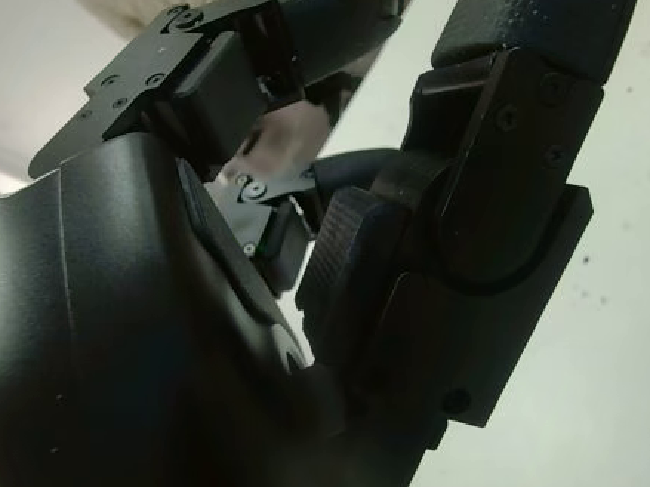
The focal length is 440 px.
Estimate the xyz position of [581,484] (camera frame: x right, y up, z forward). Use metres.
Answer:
(0.090, -0.085, 0.155)

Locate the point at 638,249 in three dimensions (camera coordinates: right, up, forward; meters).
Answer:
(0.115, -0.002, 0.163)

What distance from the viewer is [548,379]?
0.591ft

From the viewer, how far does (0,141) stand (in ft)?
8.207

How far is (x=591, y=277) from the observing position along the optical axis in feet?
0.583

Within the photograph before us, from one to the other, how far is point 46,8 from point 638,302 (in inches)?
109.85

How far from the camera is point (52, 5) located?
2178mm

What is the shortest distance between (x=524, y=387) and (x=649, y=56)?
0.145m

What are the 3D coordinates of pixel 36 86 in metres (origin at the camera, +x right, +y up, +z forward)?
(-1.574, 0.855, 2.373)

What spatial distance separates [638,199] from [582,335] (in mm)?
56

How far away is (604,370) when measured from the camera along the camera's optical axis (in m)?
0.161

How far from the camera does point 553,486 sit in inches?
6.44

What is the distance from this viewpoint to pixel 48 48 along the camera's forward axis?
7.479 feet

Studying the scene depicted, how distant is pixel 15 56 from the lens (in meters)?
2.279

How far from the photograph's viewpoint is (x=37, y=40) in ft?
7.397

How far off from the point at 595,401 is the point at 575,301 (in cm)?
4.0
